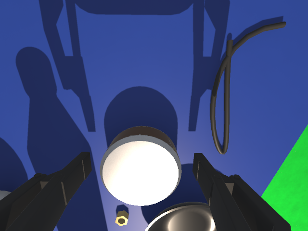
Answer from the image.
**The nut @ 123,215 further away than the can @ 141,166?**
Yes.

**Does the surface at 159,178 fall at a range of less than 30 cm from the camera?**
Yes.

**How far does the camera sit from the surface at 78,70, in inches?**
Roughly 5.7 in.

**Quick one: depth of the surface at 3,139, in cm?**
Roughly 16.3 cm.

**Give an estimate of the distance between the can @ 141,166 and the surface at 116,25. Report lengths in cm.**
Roughly 14.1 cm.

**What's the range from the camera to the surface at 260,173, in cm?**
Roughly 18.2 cm.

